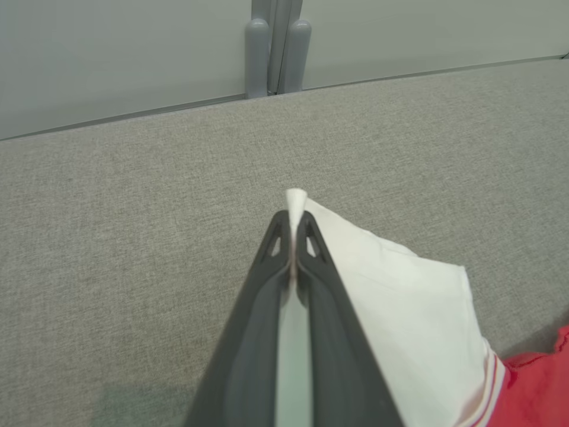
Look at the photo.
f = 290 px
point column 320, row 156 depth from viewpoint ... 0.21 m
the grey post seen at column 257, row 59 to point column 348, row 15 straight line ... 0.17 m
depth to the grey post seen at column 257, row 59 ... 0.49 m
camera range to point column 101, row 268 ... 0.16 m
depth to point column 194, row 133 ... 0.21 m
